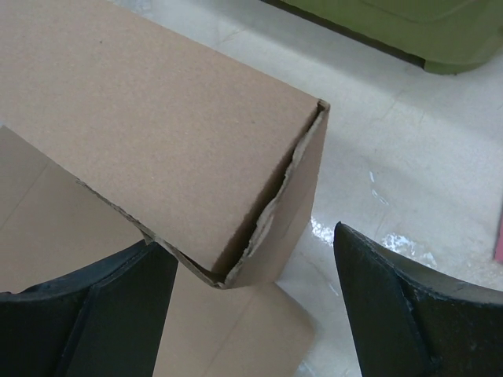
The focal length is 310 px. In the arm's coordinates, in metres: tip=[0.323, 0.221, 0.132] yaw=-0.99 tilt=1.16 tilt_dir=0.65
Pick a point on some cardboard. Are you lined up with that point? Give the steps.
Cardboard: at (201, 147)
Going straight down, the gripper lands at: (254, 230)
Gap right in the picture ~ -0.005 m
Gap up in the picture ~ 0.016 m
Picture right, in the arm's axes = (cos(yaw), sin(yaw)) = (cos(-0.99), sin(-0.99)) = (0.549, -0.836)
Picture up, in the arm's axes = (-sin(yaw), cos(yaw)) = (0.836, 0.549)
Move = gap right * picture right + gap up * picture up = -0.005 * (0.549, -0.836) + 0.016 * (0.836, 0.549) = (0.011, 0.013) m
Goal = tip + move = (0.323, 0.221) + (0.011, 0.013) = (0.334, 0.234) m
Distance to move = sqrt(0.011**2 + 0.013**2) = 0.017 m
Lined up (within 0.02 m)? 0.017 < 0.02, so yes
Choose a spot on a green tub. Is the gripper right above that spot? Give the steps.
Green tub: at (457, 34)
Going straight down, the gripper lands at: (254, 230)
Gap right in the picture ~ 0.135 m
Gap up in the picture ~ 0.144 m
Picture right, in the arm's axes = (cos(yaw), sin(yaw)) = (cos(-0.99), sin(-0.99)) = (0.549, -0.836)
Picture up, in the arm's axes = (-sin(yaw), cos(yaw)) = (0.836, 0.549)
Move = gap right * picture right + gap up * picture up = 0.135 * (0.549, -0.836) + 0.144 * (0.836, 0.549) = (0.194, -0.034) m
Goal = tip + move = (0.323, 0.221) + (0.194, -0.034) = (0.517, 0.187) m
Distance to move = sqrt(0.194**2 + (-0.034)**2) = 0.197 m
Lined up (within 0.02 m)? 0.197 >= 0.02, so no
